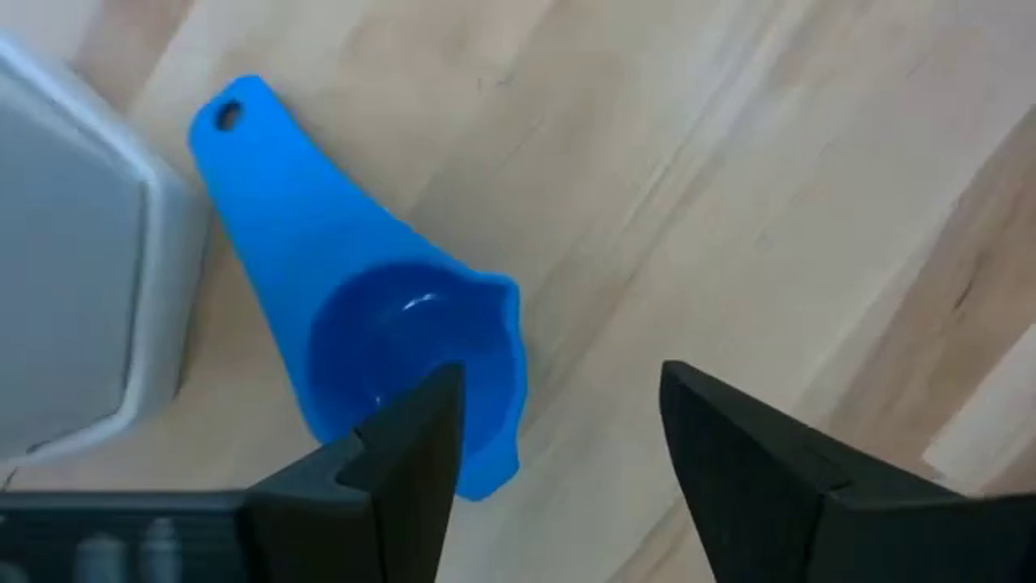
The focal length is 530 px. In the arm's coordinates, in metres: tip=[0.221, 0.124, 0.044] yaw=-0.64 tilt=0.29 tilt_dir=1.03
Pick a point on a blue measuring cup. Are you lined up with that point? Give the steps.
Blue measuring cup: pixel (379, 308)
Where the gripper would land: (559, 344)
Error right in the picture ≈ -0.052 m
Error up in the picture ≈ 0.014 m
Picture right, in the arm's axes = (cos(yaw), sin(yaw)) = (cos(-0.64), sin(-0.64)) = (0.802, -0.597)
Picture up, in the arm's axes = (-sin(yaw), cos(yaw)) = (0.597, 0.802)
Move = error right * picture right + error up * picture up = -0.052 * (0.802, -0.597) + 0.014 * (0.597, 0.802) = (-0.033, 0.042) m
Target = tip + move = (0.221, 0.124) + (-0.033, 0.042) = (0.188, 0.166) m
Distance to move = sqrt((-0.033)^2 + 0.042^2) = 0.053 m
Lined up (within 0.02 m)? 0.053 >= 0.02, so no
